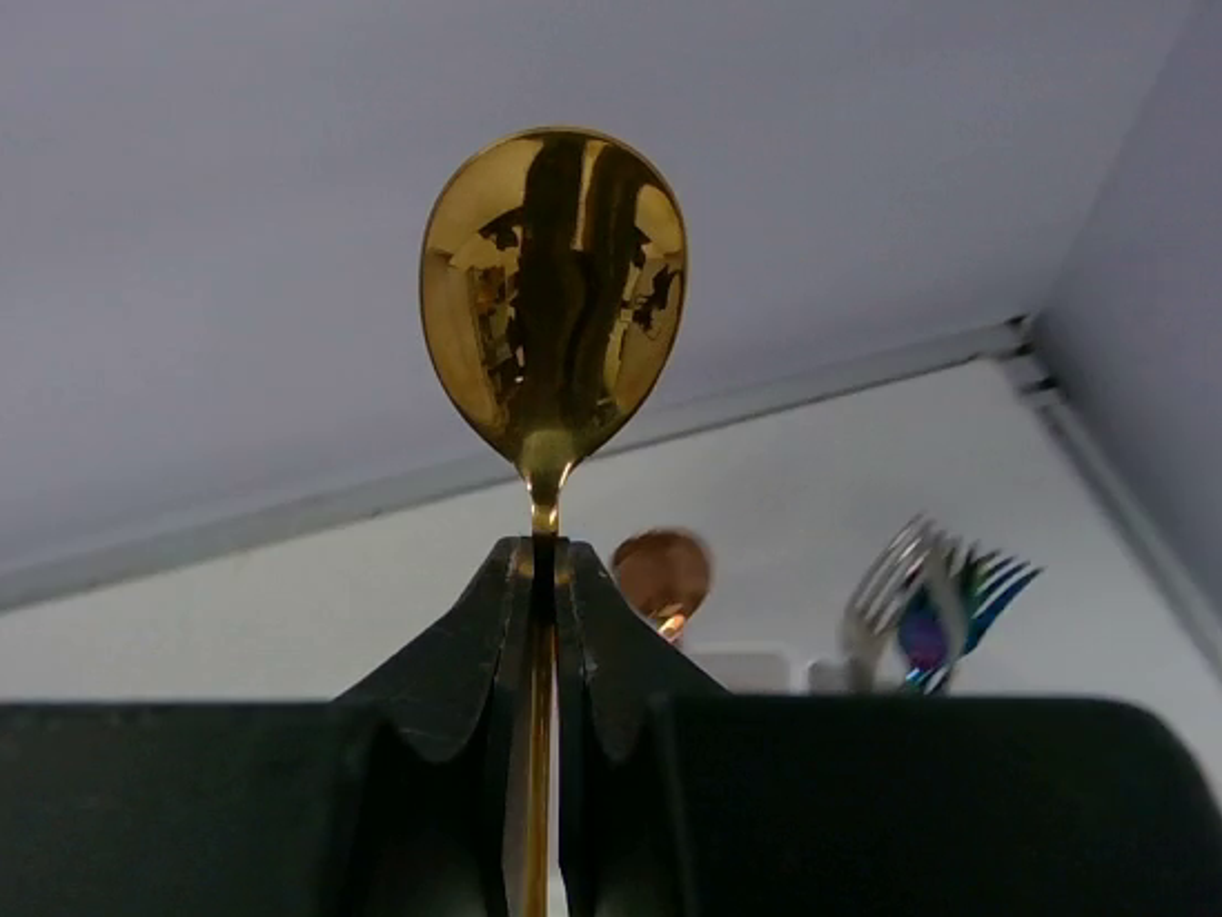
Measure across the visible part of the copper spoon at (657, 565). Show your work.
Actual size ~ 3.7 cm
Opposite edges: (629, 539), (700, 605)
Size in the image = sqrt((700 - 629)**2 + (605 - 539)**2) = 97 px
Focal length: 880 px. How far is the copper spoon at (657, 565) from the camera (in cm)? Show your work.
Distance from the camera = focal length * actual size / size in the image = 880 * 3.7 / 97 = 33.6 cm
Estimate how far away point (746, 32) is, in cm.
37.5
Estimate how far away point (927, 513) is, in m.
0.500
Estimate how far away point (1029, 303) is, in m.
0.578
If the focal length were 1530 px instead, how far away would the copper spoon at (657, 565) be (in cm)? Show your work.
Distance from the camera = focal length * actual size / size in the image = 1530 * 3.7 / 97 = 58.4 cm
